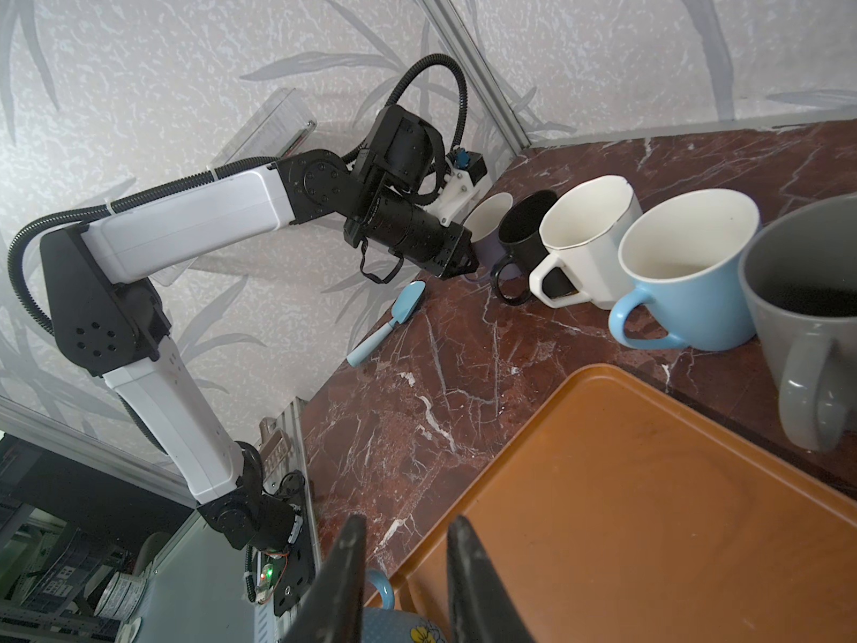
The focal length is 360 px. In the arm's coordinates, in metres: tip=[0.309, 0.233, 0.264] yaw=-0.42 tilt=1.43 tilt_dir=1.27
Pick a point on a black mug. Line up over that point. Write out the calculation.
Black mug: at (519, 224)
Spot straight below the gripper: below the image
Offset right in the image ≈ 0.062 m
Offset up in the image ≈ 0.400 m
Image right, in the arm's axes = (cos(yaw), sin(yaw)) = (cos(-0.42), sin(-0.42)) = (0.913, -0.408)
Image up, in the arm's axes = (-sin(yaw), cos(yaw)) = (0.408, 0.913)
Move = offset right × image right + offset up × image up = 0.062 × (0.913, -0.408) + 0.400 × (0.408, 0.913) = (0.220, 0.340) m
Goal = tip + move = (0.309, 0.233) + (0.220, 0.340) = (0.529, 0.573) m
Length of the move = √(0.220² + 0.340²) = 0.405 m
Lined up before moving (within 0.02 m)? 0.405 ≥ 0.02, so no
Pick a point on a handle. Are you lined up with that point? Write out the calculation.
Handle: at (637, 298)
Spot straight below the gripper: below the image
Offset right in the image ≈ 0.104 m
Offset up in the image ≈ 0.182 m
Image right, in the arm's axes = (cos(yaw), sin(yaw)) = (cos(-0.42), sin(-0.42)) = (0.913, -0.408)
Image up, in the arm's axes = (-sin(yaw), cos(yaw)) = (0.408, 0.913)
Move = offset right × image right + offset up × image up = 0.104 × (0.913, -0.408) + 0.182 × (0.408, 0.913) = (0.169, 0.124) m
Goal = tip + move = (0.309, 0.233) + (0.169, 0.124) = (0.478, 0.357) m
Length of the move = √(0.169² + 0.124²) = 0.210 m
Lined up (within 0.02 m)? 0.210 ≥ 0.02, so no
